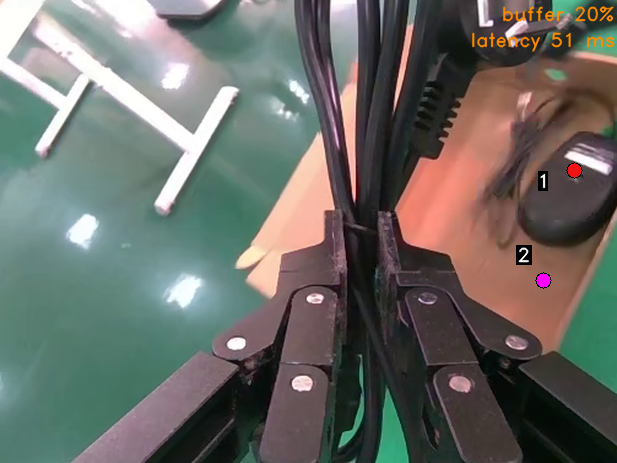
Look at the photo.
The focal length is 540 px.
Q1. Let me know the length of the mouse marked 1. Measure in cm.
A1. 9.3

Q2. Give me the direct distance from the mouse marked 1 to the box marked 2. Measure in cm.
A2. 8.8

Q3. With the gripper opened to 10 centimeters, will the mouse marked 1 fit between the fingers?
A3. Yes

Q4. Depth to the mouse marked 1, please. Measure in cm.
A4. 40.5

